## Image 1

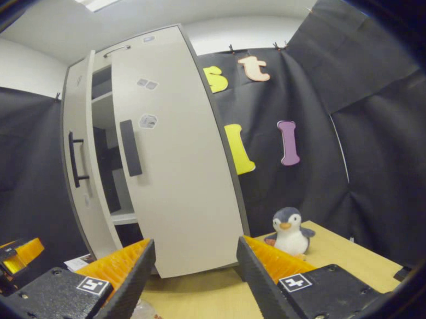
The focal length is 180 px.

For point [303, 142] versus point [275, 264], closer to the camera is point [275, 264].
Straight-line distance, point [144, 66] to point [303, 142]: 0.933 m.
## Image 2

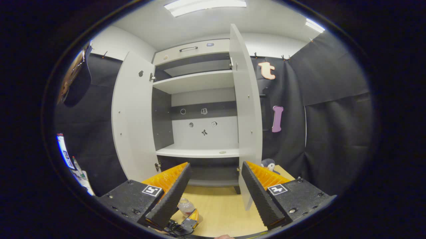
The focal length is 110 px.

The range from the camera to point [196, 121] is 0.809 m.
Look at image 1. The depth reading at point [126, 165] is 0.379 m.
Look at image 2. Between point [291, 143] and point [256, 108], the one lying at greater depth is point [291, 143].
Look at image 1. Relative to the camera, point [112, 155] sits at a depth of 0.747 m.
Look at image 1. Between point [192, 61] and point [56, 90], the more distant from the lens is point [56, 90].
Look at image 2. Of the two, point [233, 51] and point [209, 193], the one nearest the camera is point [233, 51].
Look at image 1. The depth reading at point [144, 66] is 0.445 m.
